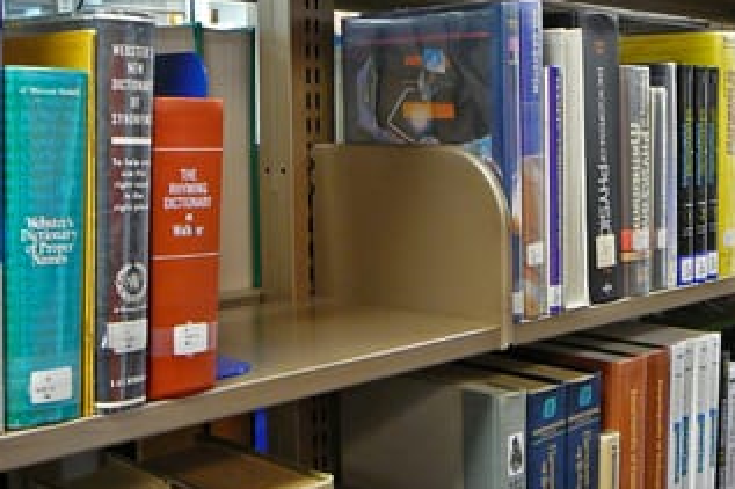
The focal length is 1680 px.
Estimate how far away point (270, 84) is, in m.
1.48
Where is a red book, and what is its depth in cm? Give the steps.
Pixel: (184, 244)
Opposite edges: (179, 395), (188, 98)
Size in the image = sqrt((188 - 179)**2 + (395 - 98)**2) = 297 px
Real size ~ 19.3 cm
Depth = focal length * real size / size in the image = 1680 * 19.3 / 297 = 109.2 cm
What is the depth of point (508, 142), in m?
1.34
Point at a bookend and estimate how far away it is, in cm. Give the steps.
Pixel: (411, 232)
Opposite edges: (314, 184), (511, 279)
Size in the image = sqrt((511 - 314)**2 + (279 - 184)**2) = 219 px
Real size ~ 18.3 cm
Depth = focal length * real size / size in the image = 1680 * 18.3 / 219 = 140.4 cm
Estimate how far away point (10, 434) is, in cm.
100.5
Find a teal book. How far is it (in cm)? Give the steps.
Pixel: (45, 239)
Opposite edges: (40, 420), (45, 68)
Size in the image = sqrt((45 - 40)**2 + (420 - 68)**2) = 352 px
Real size ~ 21.4 cm
Depth = focal length * real size / size in the image = 1680 * 21.4 / 352 = 102.1 cm
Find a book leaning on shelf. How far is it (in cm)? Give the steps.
Pixel: (107, 186)
Opposite edges: (93, 15), (126, 404)
Size in the image = sqrt((126 - 93)**2 + (404 - 15)**2) = 390 px
Real size ~ 24.5 cm
Depth = focal length * real size / size in the image = 1680 * 24.5 / 390 = 105.5 cm
